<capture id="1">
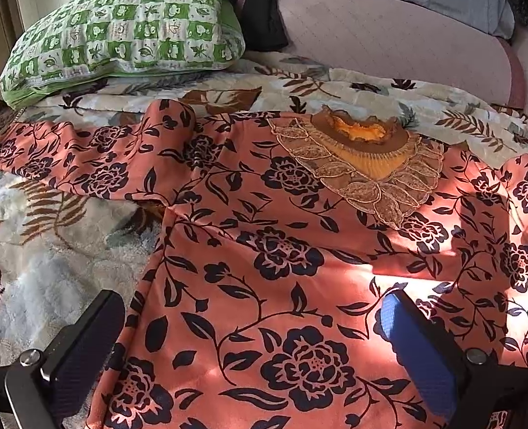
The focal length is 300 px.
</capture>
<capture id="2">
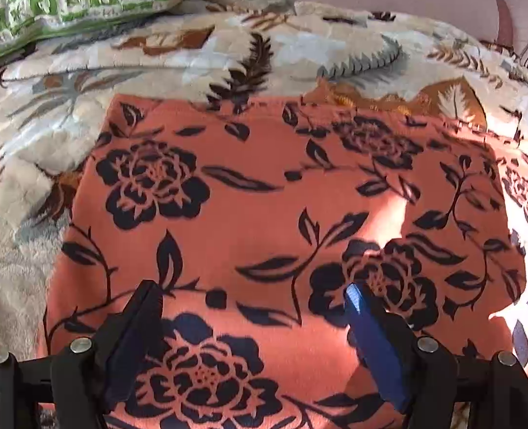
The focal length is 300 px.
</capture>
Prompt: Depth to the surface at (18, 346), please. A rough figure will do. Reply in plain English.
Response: The z-distance from the camera to the surface at (18, 346) is 13 cm.

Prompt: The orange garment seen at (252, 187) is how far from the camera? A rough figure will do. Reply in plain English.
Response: The image puts the orange garment seen at (252, 187) at a depth of 18 cm.

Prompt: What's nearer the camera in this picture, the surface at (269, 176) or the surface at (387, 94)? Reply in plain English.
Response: Between the surface at (269, 176) and the surface at (387, 94), the one that comes first in depth is the surface at (269, 176).

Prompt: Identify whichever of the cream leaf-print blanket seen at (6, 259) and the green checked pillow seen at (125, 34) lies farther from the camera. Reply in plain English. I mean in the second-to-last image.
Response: Given the cream leaf-print blanket seen at (6, 259) and the green checked pillow seen at (125, 34), the farther one from the lens is the green checked pillow.

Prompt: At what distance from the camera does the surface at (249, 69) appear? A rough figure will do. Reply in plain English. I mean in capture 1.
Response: From the look of it, the surface at (249, 69) is 56 cm from the camera.

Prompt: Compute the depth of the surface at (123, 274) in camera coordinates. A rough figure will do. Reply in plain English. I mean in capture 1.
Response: The image puts the surface at (123, 274) at a depth of 26 cm.

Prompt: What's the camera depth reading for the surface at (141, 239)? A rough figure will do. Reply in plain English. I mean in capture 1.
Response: The camera sees the surface at (141, 239) at a depth of 29 cm.

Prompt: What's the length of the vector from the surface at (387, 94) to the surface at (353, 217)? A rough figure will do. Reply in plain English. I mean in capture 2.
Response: The 3D distance between the surface at (387, 94) and the surface at (353, 217) comes to 20 cm.

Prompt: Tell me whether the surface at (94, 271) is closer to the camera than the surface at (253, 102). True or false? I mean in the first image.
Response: true

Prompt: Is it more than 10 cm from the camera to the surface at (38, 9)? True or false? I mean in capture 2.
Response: true

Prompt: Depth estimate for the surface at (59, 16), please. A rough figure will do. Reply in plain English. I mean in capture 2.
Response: Along the camera's viewing axis, the surface at (59, 16) is 29 cm out.

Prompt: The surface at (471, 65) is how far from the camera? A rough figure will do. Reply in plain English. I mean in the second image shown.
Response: The camera depth at the surface at (471, 65) is 40 cm.

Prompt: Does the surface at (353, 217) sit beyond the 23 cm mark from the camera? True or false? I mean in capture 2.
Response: false

